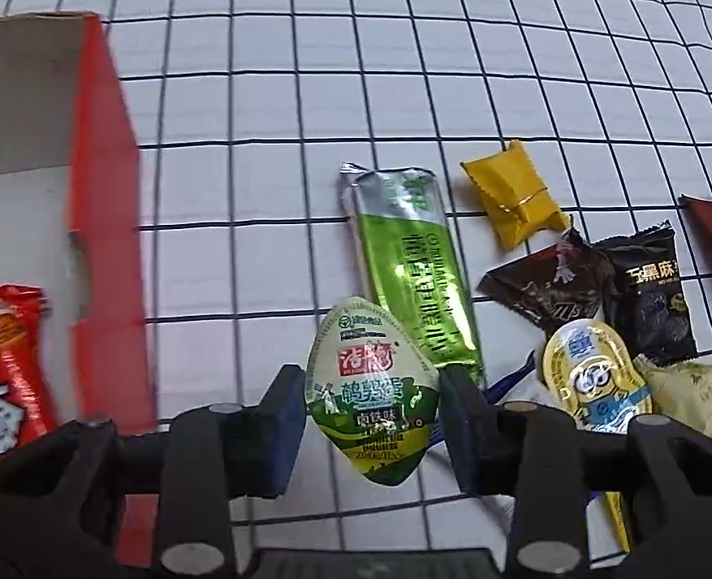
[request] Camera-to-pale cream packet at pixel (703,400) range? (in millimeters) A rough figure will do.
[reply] About 254 millimeters.
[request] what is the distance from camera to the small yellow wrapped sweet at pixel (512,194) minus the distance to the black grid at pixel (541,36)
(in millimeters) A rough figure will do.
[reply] Just about -73 millimeters.
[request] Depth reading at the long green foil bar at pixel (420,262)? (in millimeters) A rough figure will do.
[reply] It's about 279 millimeters away.
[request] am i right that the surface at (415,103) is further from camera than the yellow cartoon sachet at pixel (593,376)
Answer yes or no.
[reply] yes
